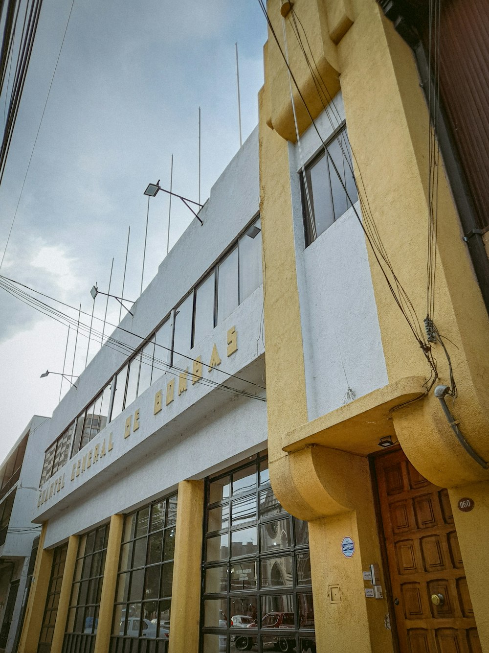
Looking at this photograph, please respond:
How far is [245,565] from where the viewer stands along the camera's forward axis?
7773 millimetres

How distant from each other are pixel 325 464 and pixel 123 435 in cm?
772

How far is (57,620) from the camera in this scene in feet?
48.1

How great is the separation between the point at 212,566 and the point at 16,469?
21.9m

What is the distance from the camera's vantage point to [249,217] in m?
9.02

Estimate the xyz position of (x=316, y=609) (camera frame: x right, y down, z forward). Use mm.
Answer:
(774, 3029, 5242)

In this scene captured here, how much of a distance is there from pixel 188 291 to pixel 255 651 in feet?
22.6

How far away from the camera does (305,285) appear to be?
652cm

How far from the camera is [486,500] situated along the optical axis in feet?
13.3

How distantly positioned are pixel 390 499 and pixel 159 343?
759 cm

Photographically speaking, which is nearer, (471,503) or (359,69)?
(471,503)

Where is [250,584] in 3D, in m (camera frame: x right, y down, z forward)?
(0.09, 3.98, 7.55)

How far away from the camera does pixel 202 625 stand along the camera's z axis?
27.2 ft

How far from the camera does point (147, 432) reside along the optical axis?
34.6 feet

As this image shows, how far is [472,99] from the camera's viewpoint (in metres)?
5.79

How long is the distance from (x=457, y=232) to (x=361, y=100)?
7.36 feet

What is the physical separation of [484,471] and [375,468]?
194 cm

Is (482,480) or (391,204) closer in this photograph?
(482,480)

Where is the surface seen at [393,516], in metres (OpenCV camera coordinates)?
(1.68, 2.14, 5.51)

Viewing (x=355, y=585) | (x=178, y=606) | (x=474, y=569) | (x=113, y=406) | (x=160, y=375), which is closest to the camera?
(x=474, y=569)

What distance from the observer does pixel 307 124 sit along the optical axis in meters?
7.46

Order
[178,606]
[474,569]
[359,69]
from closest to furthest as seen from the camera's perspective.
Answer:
[474,569] → [359,69] → [178,606]

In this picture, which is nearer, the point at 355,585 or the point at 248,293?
the point at 355,585
